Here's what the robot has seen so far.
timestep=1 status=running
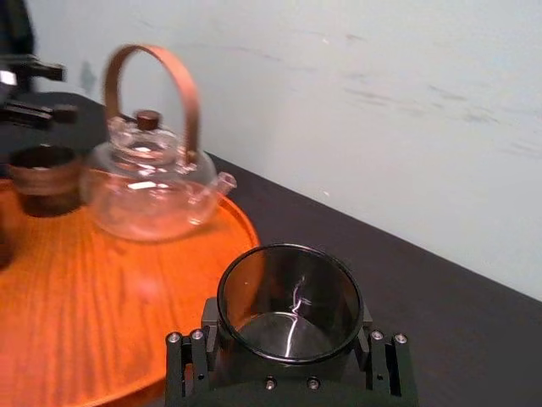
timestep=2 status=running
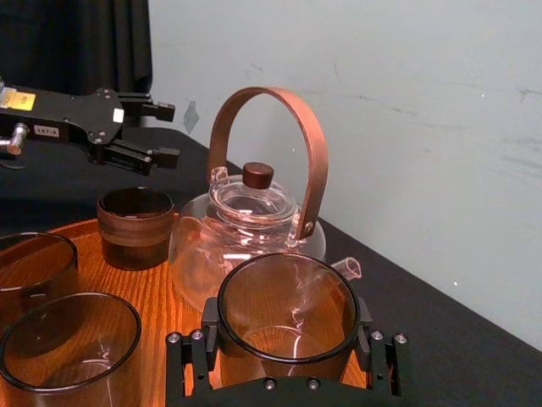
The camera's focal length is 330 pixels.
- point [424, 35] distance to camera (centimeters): 36.0
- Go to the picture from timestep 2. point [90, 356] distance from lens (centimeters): 22.8
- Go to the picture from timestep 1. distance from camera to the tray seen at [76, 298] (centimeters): 27.8
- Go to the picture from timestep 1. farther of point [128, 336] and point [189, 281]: point [189, 281]
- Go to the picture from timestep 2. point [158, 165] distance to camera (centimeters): 31.3
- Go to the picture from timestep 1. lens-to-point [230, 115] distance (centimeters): 55.0
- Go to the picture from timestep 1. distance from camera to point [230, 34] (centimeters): 49.7
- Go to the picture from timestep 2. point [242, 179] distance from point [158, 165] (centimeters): 8.7
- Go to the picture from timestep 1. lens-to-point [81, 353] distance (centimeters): 23.7
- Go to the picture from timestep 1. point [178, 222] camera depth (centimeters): 34.1
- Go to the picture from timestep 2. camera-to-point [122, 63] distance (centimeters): 87.4
